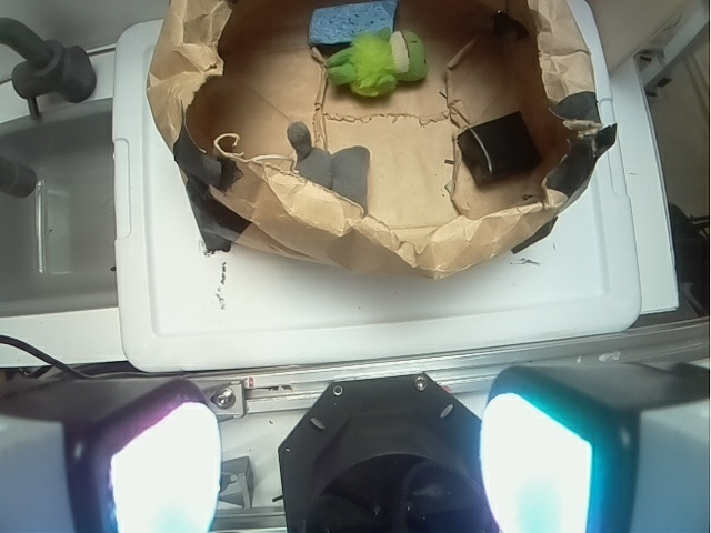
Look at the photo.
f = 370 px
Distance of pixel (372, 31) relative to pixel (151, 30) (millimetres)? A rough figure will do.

About 196mm

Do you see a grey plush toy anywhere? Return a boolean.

True

